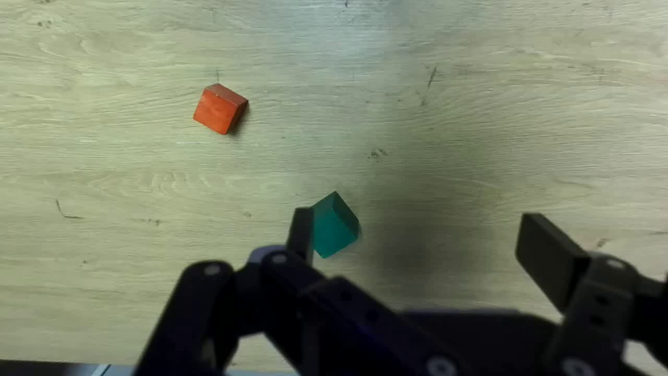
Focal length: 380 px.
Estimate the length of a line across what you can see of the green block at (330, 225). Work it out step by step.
Real span ≈ 6.5 cm
Opposite edges: (316, 203), (344, 247)
Span in pixels = sqrt((344 - 316)^2 + (247 - 203)^2) = 52 px
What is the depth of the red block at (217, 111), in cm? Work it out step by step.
Real span ≈ 4.8 cm
Opposite edges: (209, 127), (230, 89)
Span in pixels = sqrt((230 - 209)^2 + (127 - 89)^2) = 43 px
Distance from the camera = focal length * real span / span in pixels = 380 * 4.8 / 43 = 42.4 cm
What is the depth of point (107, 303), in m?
0.564
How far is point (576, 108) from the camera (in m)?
0.423
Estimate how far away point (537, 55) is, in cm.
40.4
